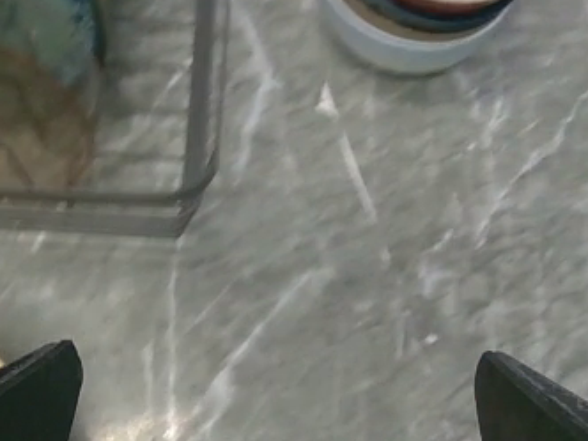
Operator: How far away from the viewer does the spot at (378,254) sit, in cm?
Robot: 41.0 cm
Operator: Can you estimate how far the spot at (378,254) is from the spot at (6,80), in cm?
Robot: 21.8 cm
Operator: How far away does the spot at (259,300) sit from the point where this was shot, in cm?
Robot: 39.2 cm
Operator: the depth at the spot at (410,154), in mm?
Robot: 439 mm
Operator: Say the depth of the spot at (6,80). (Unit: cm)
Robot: 32.8 cm
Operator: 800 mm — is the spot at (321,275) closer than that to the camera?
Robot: yes
